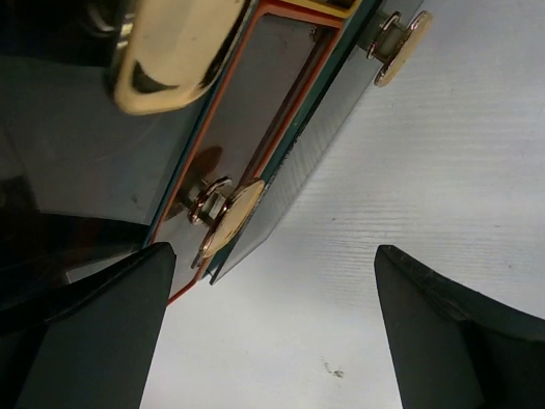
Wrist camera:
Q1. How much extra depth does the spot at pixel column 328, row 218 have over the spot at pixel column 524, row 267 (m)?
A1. Looks like 0.050 m.

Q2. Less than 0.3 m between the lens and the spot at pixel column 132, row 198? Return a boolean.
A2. true

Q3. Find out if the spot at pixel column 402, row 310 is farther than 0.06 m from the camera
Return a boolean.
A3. true

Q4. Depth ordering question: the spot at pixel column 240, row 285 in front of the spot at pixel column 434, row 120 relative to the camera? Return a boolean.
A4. false

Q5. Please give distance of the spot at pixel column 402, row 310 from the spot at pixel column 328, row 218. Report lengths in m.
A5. They're about 0.170 m apart.

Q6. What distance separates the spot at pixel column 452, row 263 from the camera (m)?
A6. Approximately 0.253 m.

